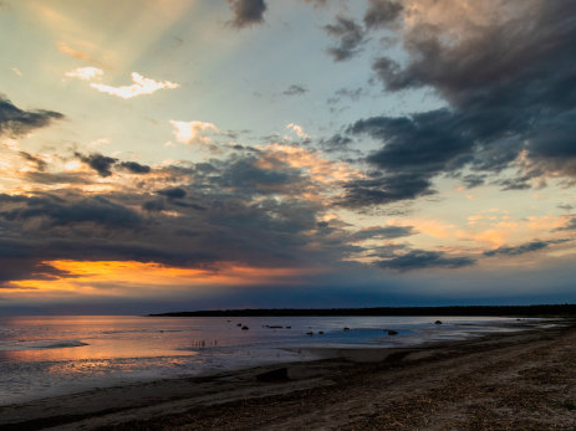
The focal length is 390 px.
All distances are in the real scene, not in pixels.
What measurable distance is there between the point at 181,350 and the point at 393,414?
4570 centimetres

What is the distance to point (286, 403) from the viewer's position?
695 inches

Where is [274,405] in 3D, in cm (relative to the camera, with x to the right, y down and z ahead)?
(-56, 849, 1730)

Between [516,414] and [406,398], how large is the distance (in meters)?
4.58

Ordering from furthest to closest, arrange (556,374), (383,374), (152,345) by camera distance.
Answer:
1. (152,345)
2. (383,374)
3. (556,374)

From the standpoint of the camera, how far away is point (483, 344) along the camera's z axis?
45826mm

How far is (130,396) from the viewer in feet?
76.2

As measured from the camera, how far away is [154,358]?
44063 mm

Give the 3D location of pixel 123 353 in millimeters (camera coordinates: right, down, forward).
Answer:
(-20679, 17727, 51044)

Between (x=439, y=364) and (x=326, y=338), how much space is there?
1935 inches

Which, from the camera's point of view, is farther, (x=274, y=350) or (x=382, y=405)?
(x=274, y=350)

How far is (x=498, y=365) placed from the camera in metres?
22.7

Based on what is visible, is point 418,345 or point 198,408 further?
point 418,345

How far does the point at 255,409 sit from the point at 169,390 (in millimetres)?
10142

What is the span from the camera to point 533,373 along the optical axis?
1854 cm

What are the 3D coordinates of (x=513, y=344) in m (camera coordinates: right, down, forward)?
(25.28, 14.64, 41.88)

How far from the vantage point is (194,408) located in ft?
60.7

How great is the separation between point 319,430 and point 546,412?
22.8 ft

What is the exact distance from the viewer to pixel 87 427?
16.6 m

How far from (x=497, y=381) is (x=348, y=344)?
139 ft

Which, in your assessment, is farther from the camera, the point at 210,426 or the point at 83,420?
the point at 83,420

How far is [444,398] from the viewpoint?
47.0 feet

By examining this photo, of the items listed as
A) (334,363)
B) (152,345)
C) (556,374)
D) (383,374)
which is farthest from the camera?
(152,345)
